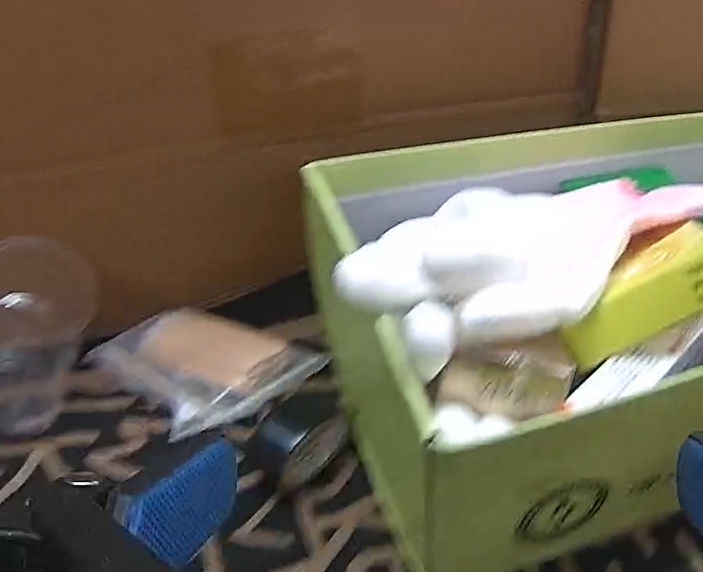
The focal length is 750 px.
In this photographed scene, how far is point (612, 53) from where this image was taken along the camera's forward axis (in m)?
0.35

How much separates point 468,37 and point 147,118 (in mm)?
154

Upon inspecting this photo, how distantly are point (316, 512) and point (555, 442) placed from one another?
0.11m

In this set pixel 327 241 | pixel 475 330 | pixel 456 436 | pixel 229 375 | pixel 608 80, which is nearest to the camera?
pixel 456 436

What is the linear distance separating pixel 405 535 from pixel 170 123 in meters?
0.20

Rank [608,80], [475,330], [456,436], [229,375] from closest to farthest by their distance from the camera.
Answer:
[456,436] < [475,330] < [229,375] < [608,80]

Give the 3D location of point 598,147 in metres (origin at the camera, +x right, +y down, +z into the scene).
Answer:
(0.116, -0.065, 0.338)

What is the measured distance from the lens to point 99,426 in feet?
1.04

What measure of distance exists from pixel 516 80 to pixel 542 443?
219 millimetres

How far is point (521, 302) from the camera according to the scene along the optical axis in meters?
0.23

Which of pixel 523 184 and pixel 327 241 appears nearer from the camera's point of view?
pixel 327 241

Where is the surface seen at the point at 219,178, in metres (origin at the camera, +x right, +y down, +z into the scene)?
(-0.063, -0.050, 0.348)

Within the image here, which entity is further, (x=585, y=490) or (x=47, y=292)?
(x=47, y=292)

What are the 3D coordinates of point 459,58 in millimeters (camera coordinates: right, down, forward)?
(50, -109, 346)

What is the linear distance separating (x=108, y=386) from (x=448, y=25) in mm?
230

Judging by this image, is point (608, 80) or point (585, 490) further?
point (608, 80)

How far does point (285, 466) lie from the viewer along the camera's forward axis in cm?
27.3

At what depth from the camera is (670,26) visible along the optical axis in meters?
0.35

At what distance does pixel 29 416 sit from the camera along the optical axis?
0.31 metres

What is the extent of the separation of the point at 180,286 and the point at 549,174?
190 mm

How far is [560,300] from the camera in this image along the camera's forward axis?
0.23 meters

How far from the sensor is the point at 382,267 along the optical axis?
9.00 inches

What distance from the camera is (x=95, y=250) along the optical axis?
13.82 inches
